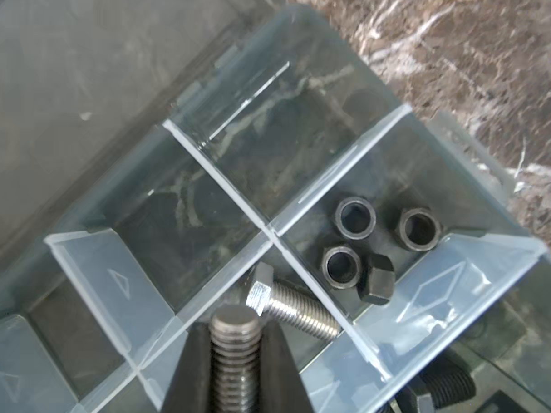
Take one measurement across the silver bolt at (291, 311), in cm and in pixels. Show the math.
Physical size ≈ 5.2 cm
Edges: (250, 280), (331, 340)
Size in the image = √((331 − 250)² + (340 − 280)²) = 101 px
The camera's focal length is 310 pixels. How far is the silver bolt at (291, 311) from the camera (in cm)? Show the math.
Depth = focal length × physical size / size in the image = 310 × 5.2 / 101 = 16.0 cm
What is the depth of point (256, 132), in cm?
18.1
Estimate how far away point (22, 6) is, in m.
0.208
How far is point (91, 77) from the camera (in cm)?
19.8
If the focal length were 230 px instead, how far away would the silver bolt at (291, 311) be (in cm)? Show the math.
Depth = focal length × physical size / size in the image = 230 × 5.2 / 101 = 11.8 cm
